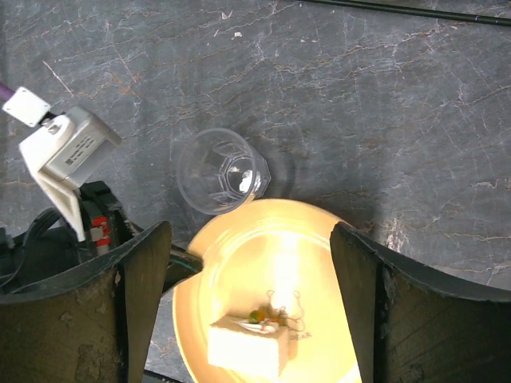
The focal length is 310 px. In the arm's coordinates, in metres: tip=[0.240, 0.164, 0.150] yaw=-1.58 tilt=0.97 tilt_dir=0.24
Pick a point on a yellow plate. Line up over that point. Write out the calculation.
Yellow plate: pixel (265, 250)
Spot straight below the gripper: (297, 220)
Error right in the picture ≈ -0.032 m
Error up in the picture ≈ -0.028 m
Picture right, in the arm's axes = (cos(yaw), sin(yaw)) = (cos(-1.58), sin(-1.58)) = (-0.009, -1.000)
Picture up, in the arm's axes = (-sin(yaw), cos(yaw)) = (1.000, -0.009)
Move = error right · picture right + error up · picture up = -0.032 · (-0.009, -1.000) + (-0.028) · (1.000, -0.009) = (-0.028, 0.032) m
Goal = tip + move = (0.240, 0.164) + (-0.028, 0.032) = (0.212, 0.196) m
Distance to move = √((-0.028)² + 0.032²) = 0.043 m
Lined up to begin with (within 0.02 m)? 0.043 ≥ 0.02, so no
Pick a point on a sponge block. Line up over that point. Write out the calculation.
Sponge block: pixel (236, 349)
Spot straight below the gripper: (297, 220)
Error right in the picture ≈ -0.051 m
Error up in the picture ≈ -0.108 m
Picture right, in the arm's axes = (cos(yaw), sin(yaw)) = (cos(-1.58), sin(-1.58)) = (-0.009, -1.000)
Picture up, in the arm's axes = (-sin(yaw), cos(yaw)) = (1.000, -0.009)
Move = error right · picture right + error up · picture up = -0.051 · (-0.009, -1.000) + (-0.108) · (1.000, -0.009) = (-0.108, 0.052) m
Goal = tip + move = (0.240, 0.164) + (-0.108, 0.052) = (0.132, 0.216) m
Distance to move = √((-0.108)² + 0.052²) = 0.120 m
Lined up to begin with (within 0.02 m)? 0.120 ≥ 0.02, so no
